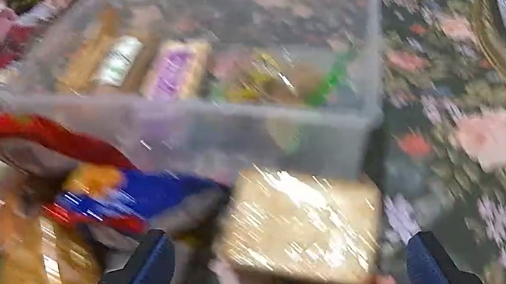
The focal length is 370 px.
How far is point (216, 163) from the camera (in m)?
0.21
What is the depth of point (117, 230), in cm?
13.4
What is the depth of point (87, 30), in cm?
27.5
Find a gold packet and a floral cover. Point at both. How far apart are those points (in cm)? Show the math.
Gold packet: pixel (302, 227), depth ≈ 17.6 cm
Floral cover: pixel (477, 132), depth ≈ 22.7 cm
Offset in the image plane ≈ 13.1 cm
Depth offset = 22.7 − 17.6 = 5.1 cm
Straight-line distance = √(offset in the image plane² + depth offset²) = √(13.1² + 5.1²) = 14.1 cm
